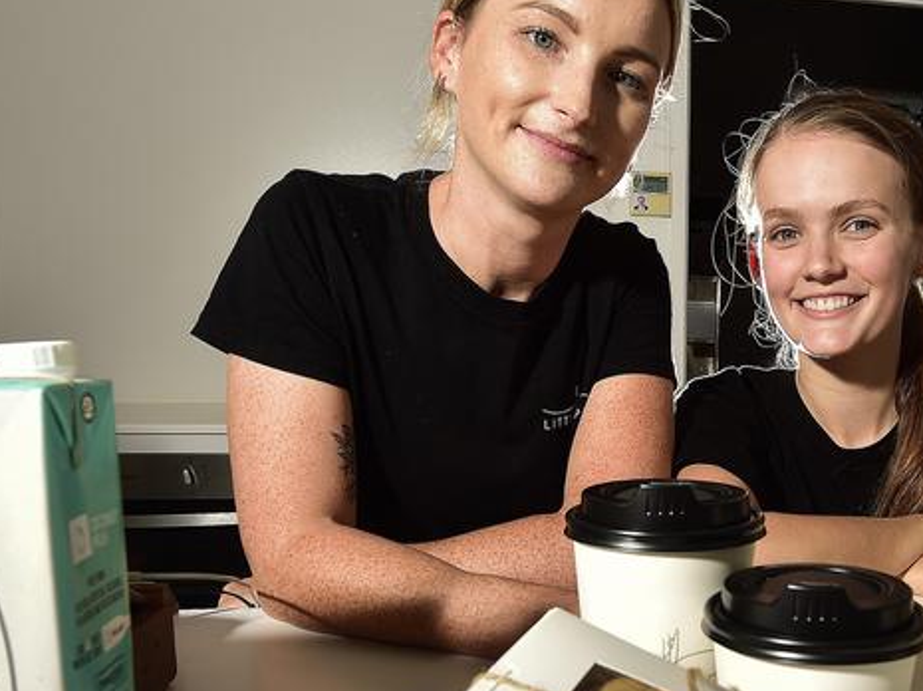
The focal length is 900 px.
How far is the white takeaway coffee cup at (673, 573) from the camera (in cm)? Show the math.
Edge pixels: (565, 532), (764, 532)
Actual span ≈ 11.7 cm
Apparent span = 764 − 565 = 199 px
Distance = focal length × actual span ÷ apparent span = 900 × 11.7 ÷ 199 = 52.9 cm
